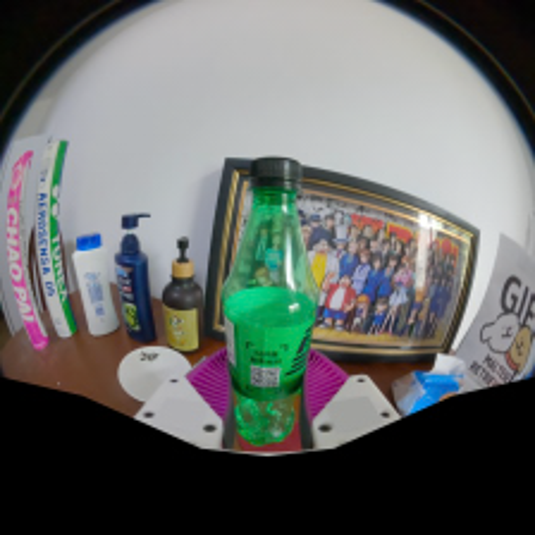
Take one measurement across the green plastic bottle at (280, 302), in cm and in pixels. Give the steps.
Actual span ≈ 4.4 cm
Opposite edges: (223, 302), (316, 302)
Apparent span = 316 - 223 = 93 px
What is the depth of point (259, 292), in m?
0.090
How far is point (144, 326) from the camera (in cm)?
33.2
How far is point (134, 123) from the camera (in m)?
0.380
